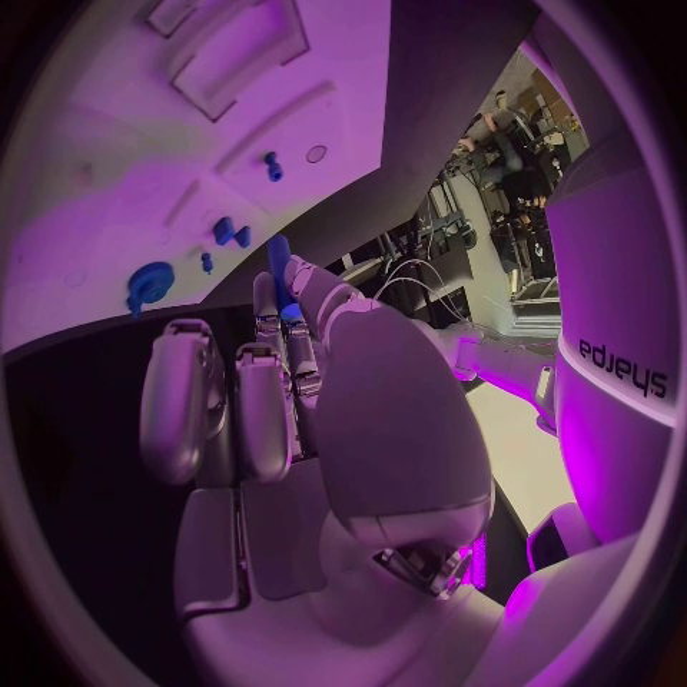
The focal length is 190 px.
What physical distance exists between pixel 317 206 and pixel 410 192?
0.26 meters

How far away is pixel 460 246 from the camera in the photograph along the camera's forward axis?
132.2cm

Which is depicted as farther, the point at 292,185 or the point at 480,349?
the point at 480,349

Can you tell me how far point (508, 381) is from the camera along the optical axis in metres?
0.33

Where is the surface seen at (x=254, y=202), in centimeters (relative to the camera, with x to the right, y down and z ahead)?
(-9.4, -12.7, 18.3)

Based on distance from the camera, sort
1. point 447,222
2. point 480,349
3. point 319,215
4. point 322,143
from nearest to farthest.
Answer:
1. point 322,143
2. point 319,215
3. point 480,349
4. point 447,222

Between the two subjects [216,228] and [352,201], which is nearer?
[216,228]

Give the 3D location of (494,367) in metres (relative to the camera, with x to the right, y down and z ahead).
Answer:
(0.367, 0.045, 0.362)

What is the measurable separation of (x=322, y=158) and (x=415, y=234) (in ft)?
2.25

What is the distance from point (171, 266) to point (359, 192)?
30.8cm

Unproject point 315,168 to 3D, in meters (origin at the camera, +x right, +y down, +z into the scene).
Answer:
(-0.025, -0.158, 0.183)

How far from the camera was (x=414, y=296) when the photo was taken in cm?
167.7

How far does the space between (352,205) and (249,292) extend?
1.108 feet

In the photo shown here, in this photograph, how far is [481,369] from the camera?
0.39 meters

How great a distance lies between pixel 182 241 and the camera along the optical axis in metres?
0.16

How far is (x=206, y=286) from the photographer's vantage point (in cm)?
30.0

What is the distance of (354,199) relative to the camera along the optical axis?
0.32 metres

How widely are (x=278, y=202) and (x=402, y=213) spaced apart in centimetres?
46.4

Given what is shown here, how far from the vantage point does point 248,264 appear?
336 mm

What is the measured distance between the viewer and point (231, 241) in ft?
0.74

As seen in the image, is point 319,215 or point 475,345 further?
point 475,345

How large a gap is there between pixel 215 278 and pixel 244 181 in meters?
0.20

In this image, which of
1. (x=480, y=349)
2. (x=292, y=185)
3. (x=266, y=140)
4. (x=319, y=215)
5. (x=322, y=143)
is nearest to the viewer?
(x=266, y=140)
